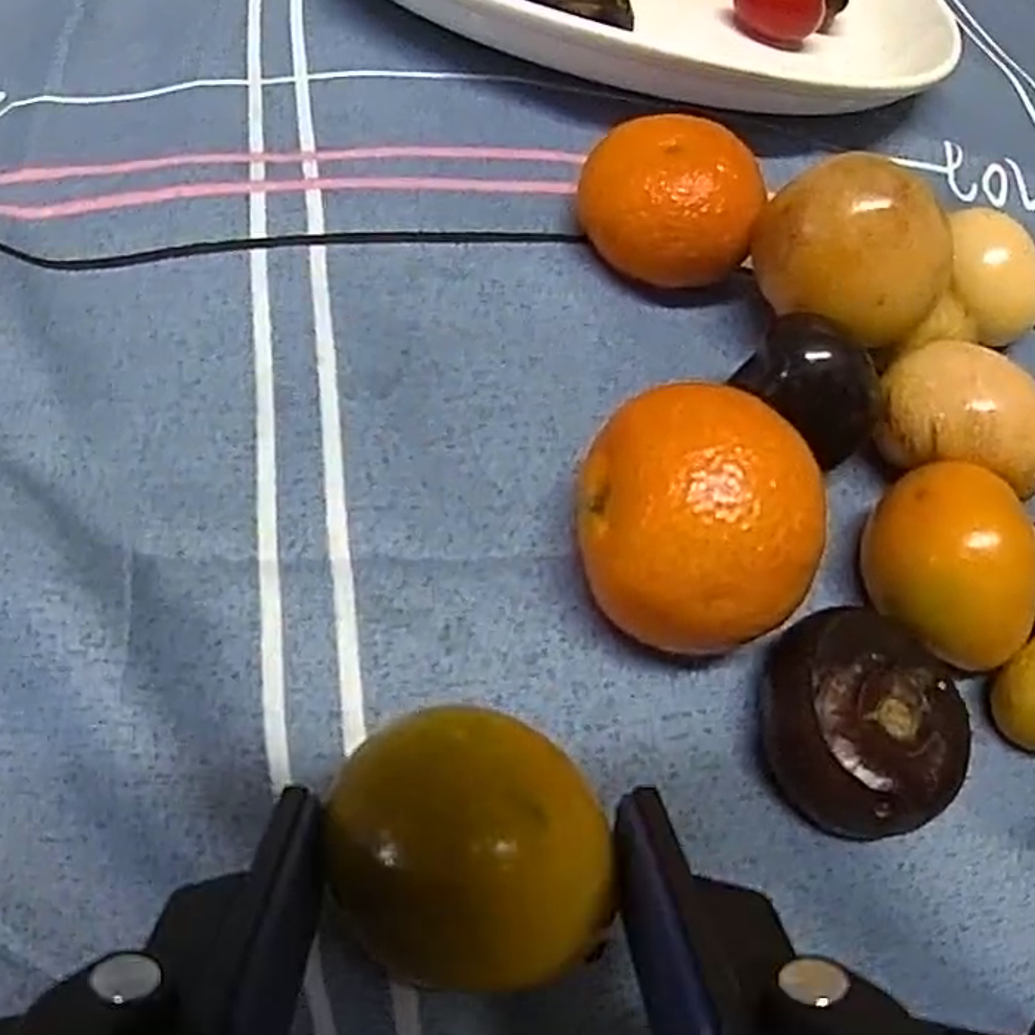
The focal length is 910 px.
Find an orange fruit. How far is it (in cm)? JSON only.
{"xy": [699, 510], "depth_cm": 13.9}
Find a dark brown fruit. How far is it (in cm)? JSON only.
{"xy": [863, 723], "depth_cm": 14.3}
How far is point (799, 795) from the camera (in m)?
0.15
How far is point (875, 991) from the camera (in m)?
0.07
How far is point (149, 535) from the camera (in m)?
0.16
